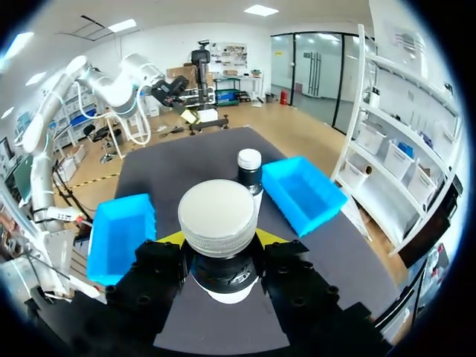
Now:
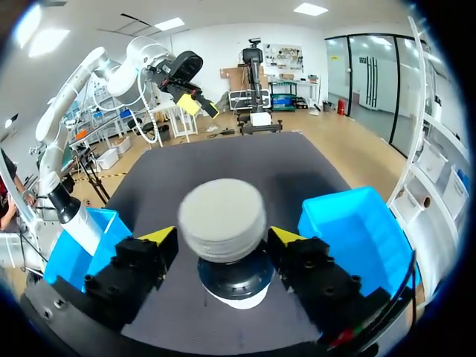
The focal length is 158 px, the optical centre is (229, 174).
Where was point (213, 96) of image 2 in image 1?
hidden
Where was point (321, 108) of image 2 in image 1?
[264, 100]
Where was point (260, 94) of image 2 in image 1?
[207, 92]
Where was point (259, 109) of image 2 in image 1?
[206, 106]
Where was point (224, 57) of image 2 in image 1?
[170, 57]
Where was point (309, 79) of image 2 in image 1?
[252, 74]
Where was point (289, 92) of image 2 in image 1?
[233, 87]
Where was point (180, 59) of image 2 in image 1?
[176, 83]
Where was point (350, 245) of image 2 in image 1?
[294, 190]
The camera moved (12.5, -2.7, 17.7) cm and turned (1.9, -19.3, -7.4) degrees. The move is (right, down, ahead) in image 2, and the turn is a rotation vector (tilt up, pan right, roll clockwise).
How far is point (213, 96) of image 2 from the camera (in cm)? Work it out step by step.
In image 1: hidden, so can't triangulate
Depth by eye ≈ 392.1 cm
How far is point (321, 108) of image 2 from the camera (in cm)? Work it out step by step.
In image 1: (264, 100)
Lens distortion: too large to triangulate
Depth by eye ≈ 357.1 cm
